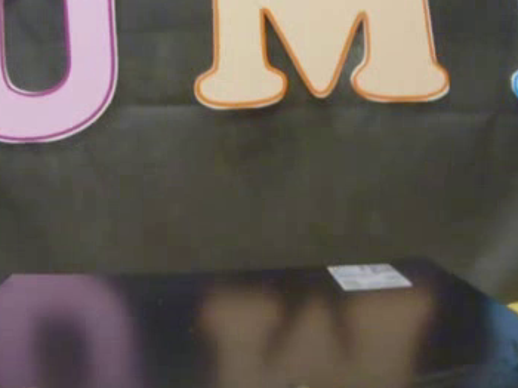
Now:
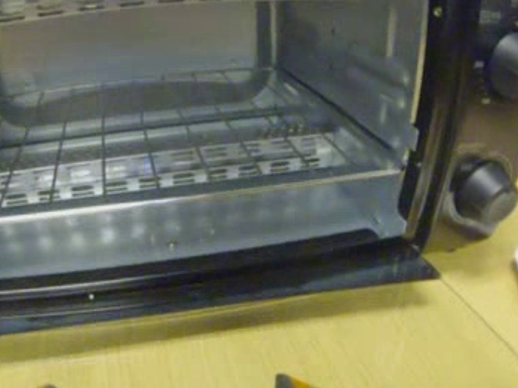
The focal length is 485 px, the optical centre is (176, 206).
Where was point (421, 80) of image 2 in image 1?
out of view
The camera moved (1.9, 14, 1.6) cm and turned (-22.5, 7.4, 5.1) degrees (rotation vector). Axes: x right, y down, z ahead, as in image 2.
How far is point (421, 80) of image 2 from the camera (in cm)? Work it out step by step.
Same point in image 1: out of view, so can't triangulate
Depth by eye ≈ 20.3 cm
